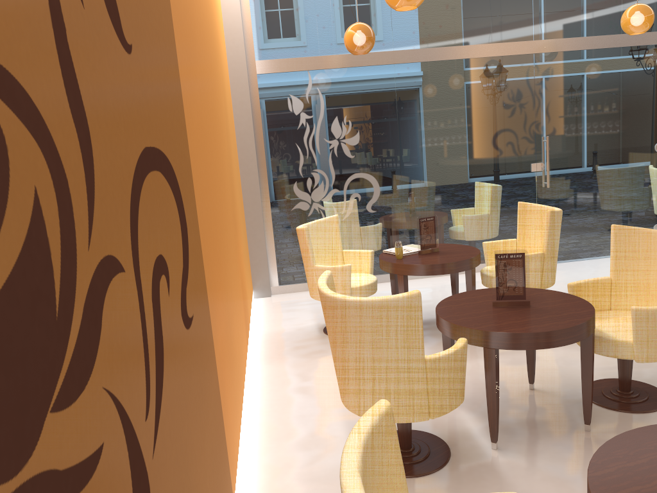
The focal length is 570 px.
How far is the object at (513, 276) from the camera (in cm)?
327.3
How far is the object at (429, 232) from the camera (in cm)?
494.0
